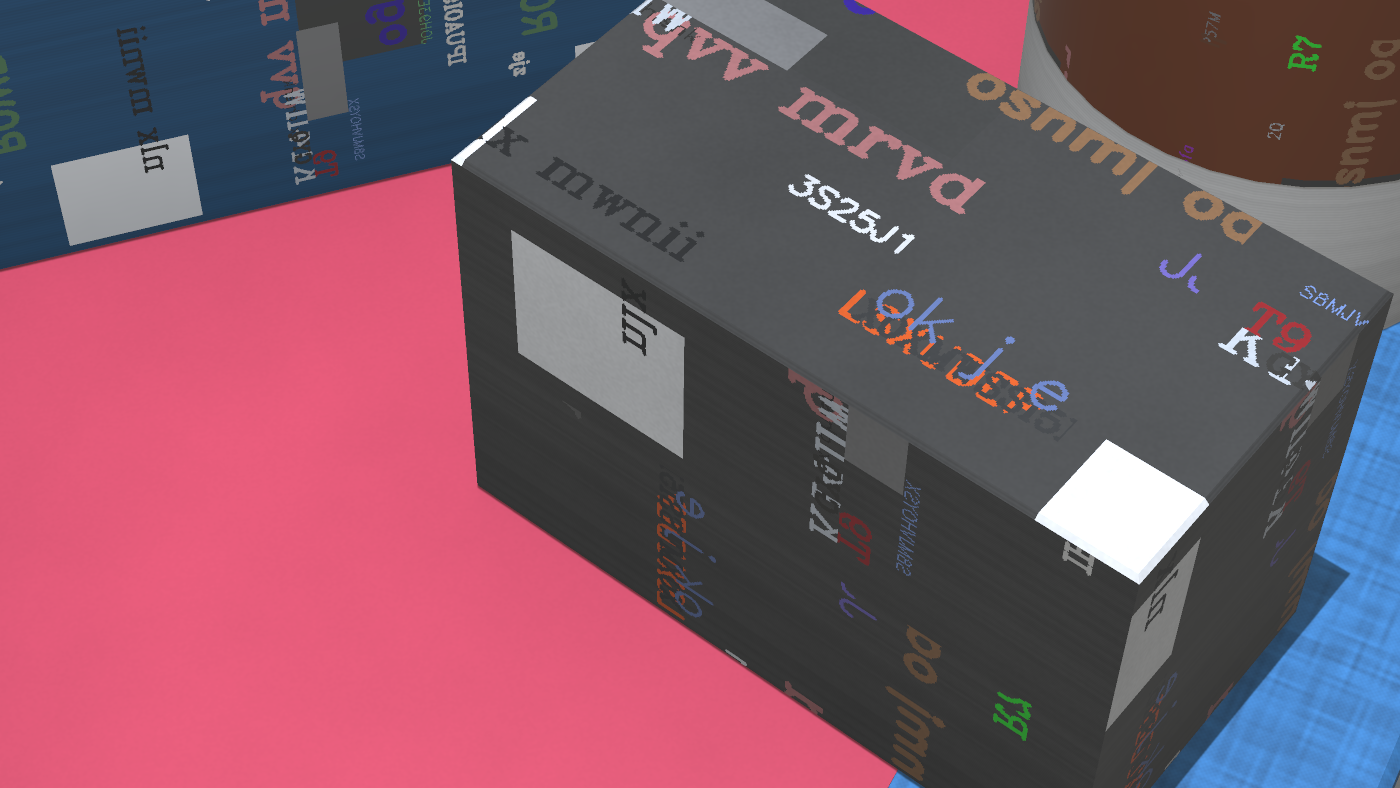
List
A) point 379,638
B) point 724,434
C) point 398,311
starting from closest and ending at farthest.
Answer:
1. point 724,434
2. point 379,638
3. point 398,311

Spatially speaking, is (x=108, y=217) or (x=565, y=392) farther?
(x=108, y=217)

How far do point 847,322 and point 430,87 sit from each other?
0.451 ft

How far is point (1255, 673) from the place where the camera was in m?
0.44

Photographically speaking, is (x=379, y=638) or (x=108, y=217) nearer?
(x=379, y=638)

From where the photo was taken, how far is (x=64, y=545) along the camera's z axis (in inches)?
17.80

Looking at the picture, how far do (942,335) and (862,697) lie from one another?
68 millimetres

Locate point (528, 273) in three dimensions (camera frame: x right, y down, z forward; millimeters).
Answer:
(-25, -18, 406)

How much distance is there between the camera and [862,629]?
40.7 cm

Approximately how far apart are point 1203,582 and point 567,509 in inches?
4.34

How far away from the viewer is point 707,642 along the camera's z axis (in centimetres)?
44.1

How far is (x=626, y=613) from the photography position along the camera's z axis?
1.459ft

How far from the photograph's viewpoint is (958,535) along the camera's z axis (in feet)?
1.23

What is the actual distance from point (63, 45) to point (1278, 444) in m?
0.21

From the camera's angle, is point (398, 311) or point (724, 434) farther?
point (398, 311)

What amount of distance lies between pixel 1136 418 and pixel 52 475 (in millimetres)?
190

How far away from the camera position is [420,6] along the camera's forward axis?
476mm

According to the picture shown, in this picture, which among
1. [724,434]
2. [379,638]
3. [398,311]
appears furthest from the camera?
[398,311]

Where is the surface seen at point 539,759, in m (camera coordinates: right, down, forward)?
(-0.025, 0.056, 0.427)

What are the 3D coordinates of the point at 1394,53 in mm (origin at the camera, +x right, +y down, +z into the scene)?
(108, -53, 429)

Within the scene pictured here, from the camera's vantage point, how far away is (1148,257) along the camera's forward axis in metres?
0.39

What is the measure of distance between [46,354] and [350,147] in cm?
6.5

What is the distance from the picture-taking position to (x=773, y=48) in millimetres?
415
